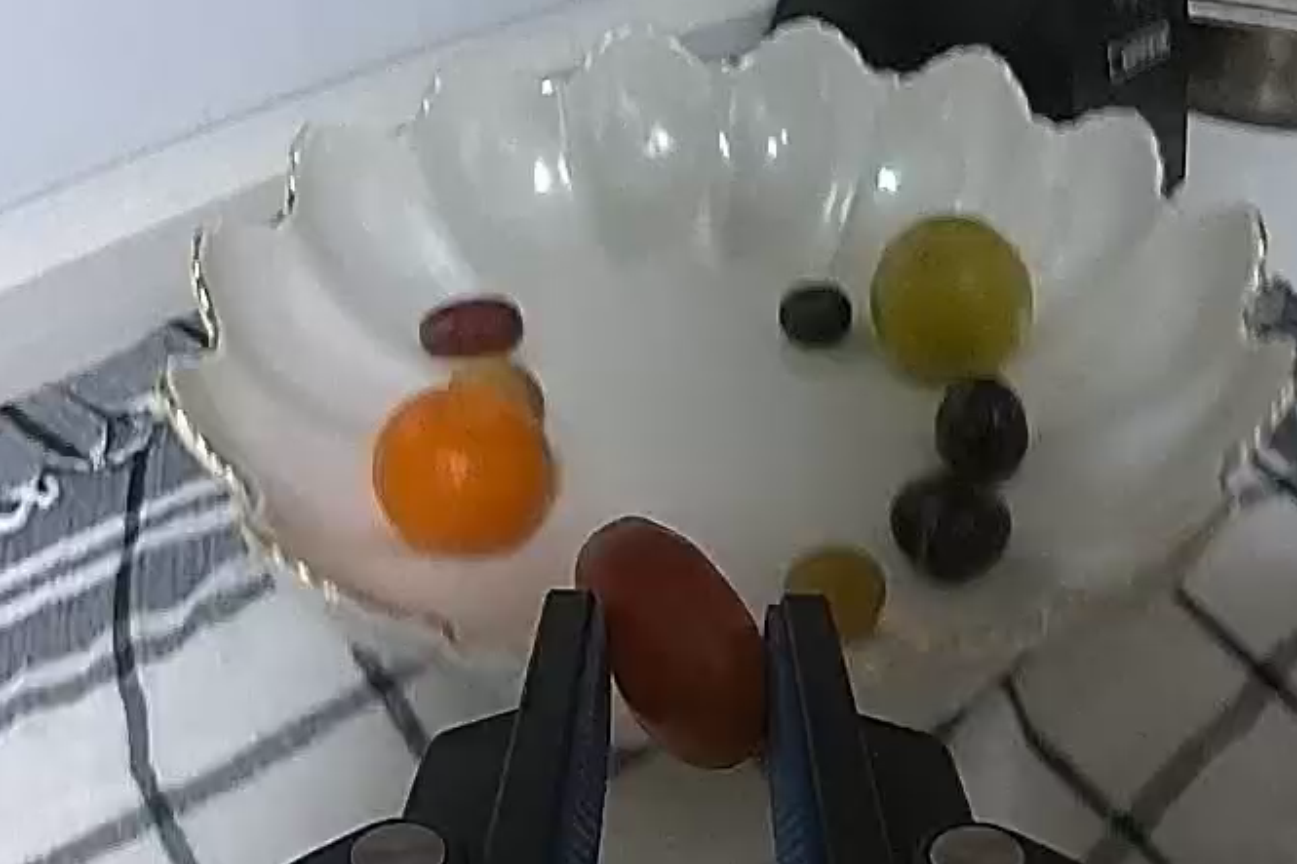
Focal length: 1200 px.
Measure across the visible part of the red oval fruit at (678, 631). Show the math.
Real size ≈ 2.8 cm
Edges: (637, 519), (729, 768)
Apparent size = √((729 − 637)² + (768 − 519)²) = 265 px
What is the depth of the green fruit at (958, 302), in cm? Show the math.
Real size ≈ 4.6 cm
Edges: (868, 302), (1032, 302)
Apparent size = 1032 − 868 = 164 px
Depth = focal length × real size / apparent size = 1200 × 4.6 / 164 = 33.7 cm
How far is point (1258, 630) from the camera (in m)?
0.266
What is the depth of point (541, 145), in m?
0.390
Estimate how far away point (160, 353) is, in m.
0.363
